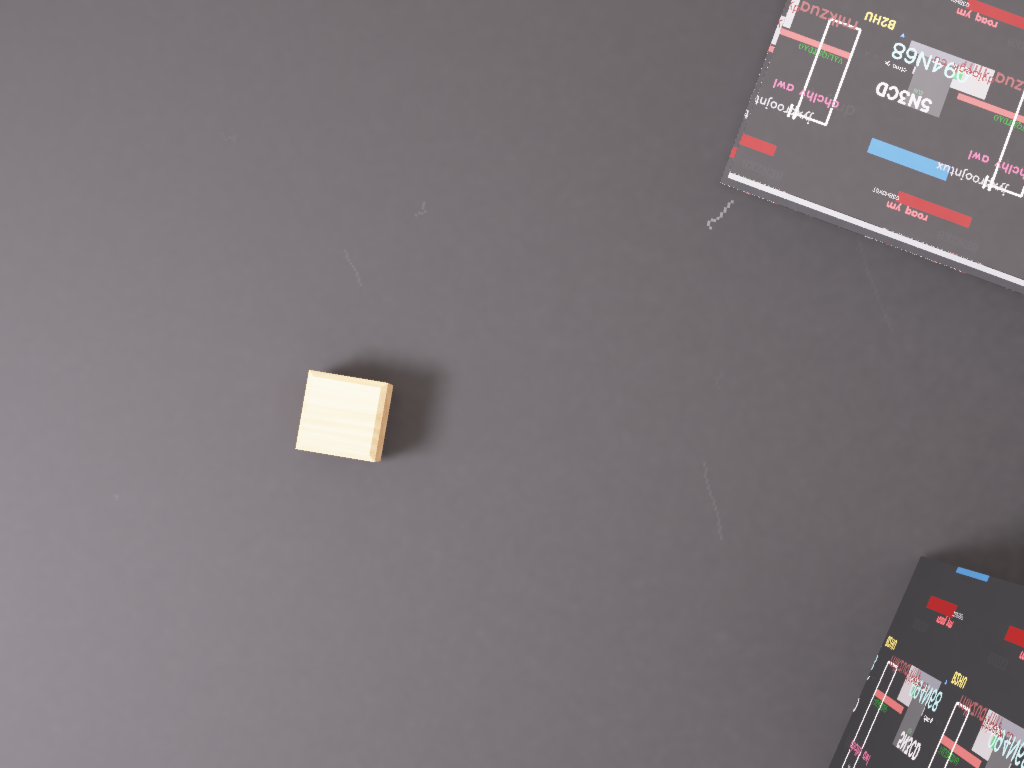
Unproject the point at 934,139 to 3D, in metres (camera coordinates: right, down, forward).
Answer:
(0.107, -0.062, 0.387)

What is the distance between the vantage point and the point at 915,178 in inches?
15.23

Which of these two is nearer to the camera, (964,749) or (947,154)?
(964,749)

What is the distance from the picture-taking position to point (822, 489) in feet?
1.321

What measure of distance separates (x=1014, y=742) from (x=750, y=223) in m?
0.163

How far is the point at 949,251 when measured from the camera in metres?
0.386

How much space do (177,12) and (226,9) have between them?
0.043 ft

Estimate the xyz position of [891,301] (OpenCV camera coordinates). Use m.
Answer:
(0.101, -0.022, 0.404)

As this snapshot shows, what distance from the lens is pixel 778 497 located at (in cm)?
40.2

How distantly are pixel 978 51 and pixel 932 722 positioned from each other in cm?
16.9

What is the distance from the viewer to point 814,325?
0.404 meters

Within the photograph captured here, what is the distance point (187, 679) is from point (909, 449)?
0.200 m

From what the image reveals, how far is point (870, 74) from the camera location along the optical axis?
0.388 meters

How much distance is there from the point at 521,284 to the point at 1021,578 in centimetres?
15.3

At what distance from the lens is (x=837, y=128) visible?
38.7 cm

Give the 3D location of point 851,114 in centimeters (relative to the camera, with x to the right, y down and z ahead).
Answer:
(8.6, -6.8, 38.8)

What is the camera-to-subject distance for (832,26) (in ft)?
1.274

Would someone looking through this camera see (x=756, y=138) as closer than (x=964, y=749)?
No

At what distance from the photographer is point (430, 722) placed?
1.314 ft

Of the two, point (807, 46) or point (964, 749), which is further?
point (807, 46)

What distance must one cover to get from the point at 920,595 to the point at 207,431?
0.189 metres
